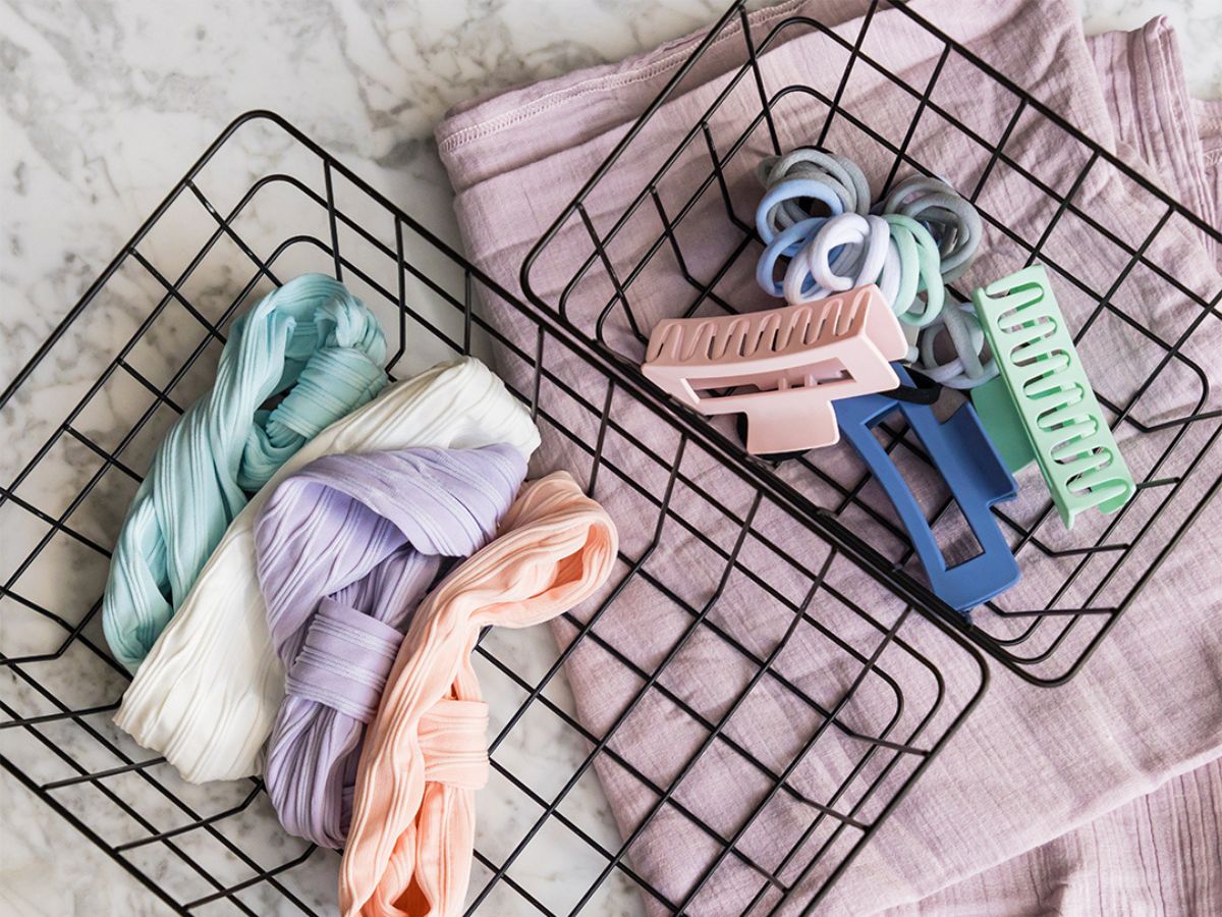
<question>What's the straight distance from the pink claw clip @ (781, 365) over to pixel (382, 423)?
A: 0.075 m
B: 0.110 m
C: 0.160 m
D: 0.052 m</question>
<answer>C</answer>
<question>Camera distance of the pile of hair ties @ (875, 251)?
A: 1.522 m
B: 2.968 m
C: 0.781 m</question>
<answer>C</answer>
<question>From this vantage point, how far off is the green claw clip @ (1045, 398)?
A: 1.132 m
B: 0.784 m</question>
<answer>B</answer>
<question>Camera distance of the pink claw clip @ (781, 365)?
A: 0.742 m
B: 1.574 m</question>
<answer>A</answer>
